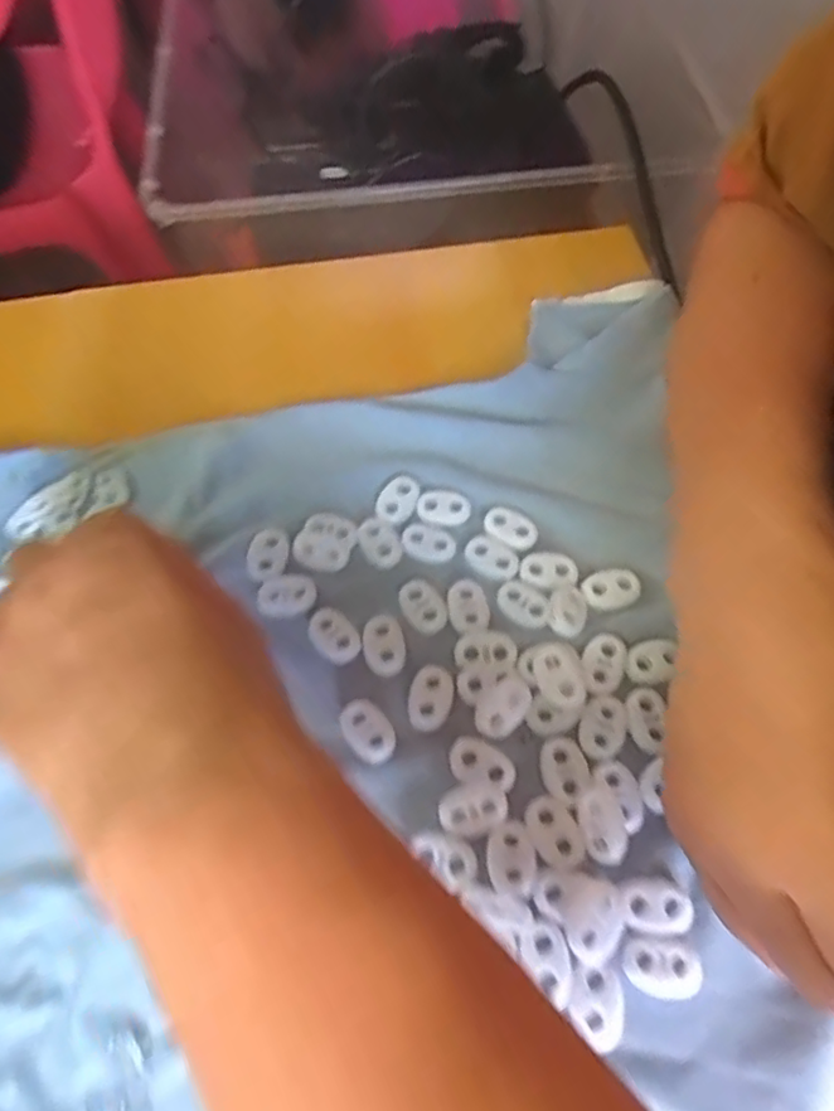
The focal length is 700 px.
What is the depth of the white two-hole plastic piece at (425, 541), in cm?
27.7
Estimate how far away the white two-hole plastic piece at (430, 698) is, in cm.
24.7
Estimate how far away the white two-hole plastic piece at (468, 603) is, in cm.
26.3
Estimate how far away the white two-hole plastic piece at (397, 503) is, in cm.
28.7
